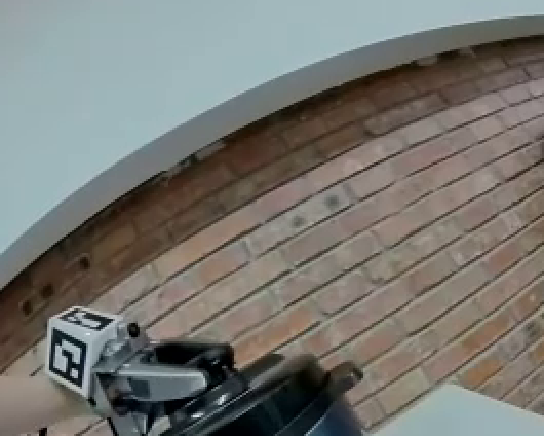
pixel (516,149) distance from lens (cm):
67
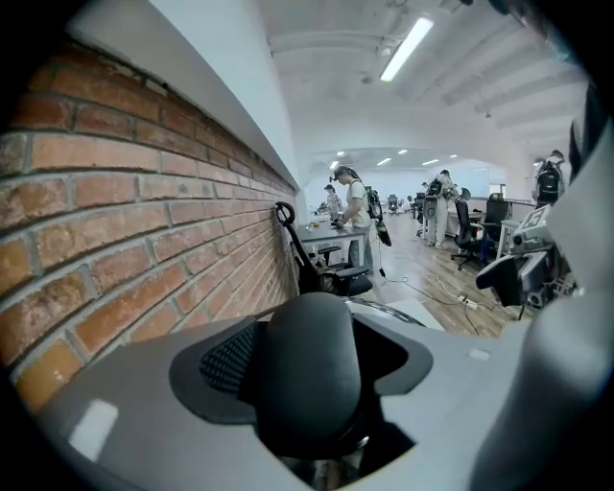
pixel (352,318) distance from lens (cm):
10
